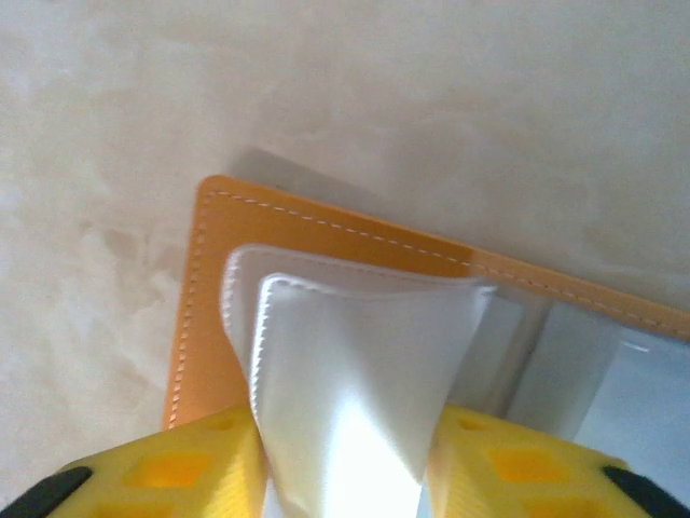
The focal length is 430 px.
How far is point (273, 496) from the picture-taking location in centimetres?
9.3

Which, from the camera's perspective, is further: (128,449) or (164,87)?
(164,87)

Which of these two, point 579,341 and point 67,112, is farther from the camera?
point 67,112

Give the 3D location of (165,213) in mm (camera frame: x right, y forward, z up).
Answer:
(-43, 101, 12)

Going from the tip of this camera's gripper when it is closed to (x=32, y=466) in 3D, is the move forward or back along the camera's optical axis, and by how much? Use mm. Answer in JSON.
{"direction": "forward", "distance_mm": 35}

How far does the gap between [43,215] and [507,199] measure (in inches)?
4.47

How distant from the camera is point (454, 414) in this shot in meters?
0.082

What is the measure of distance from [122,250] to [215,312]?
0.100ft

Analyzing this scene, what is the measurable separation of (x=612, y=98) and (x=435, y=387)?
0.063 meters

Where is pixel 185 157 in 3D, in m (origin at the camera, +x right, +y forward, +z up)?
(-0.037, 0.097, 0.024)

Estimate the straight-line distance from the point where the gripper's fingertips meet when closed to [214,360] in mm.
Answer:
36

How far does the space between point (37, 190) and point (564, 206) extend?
125 millimetres

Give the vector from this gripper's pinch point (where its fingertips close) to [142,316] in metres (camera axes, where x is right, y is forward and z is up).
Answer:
(-0.053, 0.015, 0.022)

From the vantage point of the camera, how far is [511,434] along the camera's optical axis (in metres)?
0.074

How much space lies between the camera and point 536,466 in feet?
0.228

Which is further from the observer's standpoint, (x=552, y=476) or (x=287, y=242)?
(x=287, y=242)

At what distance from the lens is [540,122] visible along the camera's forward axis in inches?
3.14

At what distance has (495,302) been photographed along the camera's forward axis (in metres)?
0.085

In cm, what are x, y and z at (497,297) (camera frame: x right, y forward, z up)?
(3.1, 8.5, -0.7)

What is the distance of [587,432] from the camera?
0.263ft

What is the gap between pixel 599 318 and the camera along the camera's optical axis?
8.1 cm

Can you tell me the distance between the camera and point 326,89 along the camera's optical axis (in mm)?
87

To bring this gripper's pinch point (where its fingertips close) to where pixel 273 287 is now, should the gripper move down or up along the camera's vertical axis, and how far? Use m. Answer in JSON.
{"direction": "up", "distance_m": 0.031}

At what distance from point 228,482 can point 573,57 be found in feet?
0.304
